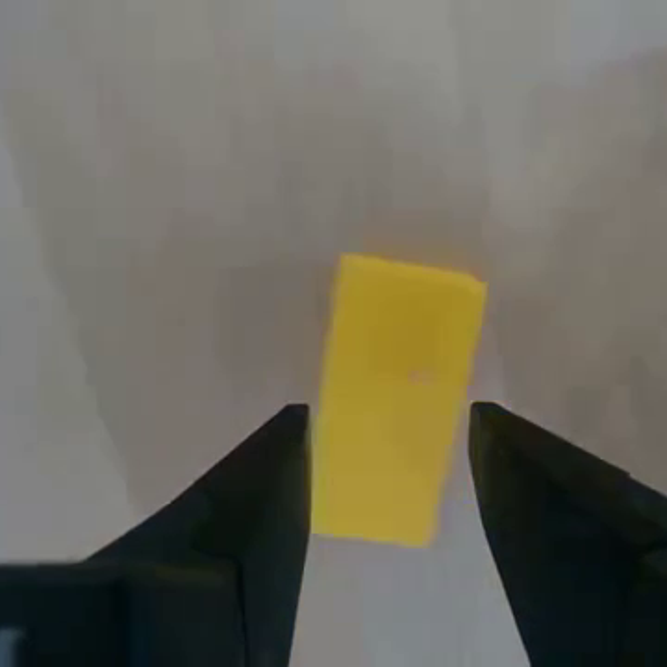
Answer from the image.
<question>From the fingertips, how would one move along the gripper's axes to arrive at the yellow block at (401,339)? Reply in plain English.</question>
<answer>3 mm right, 14 mm up and 11 mm forward in the hand's frame.</answer>
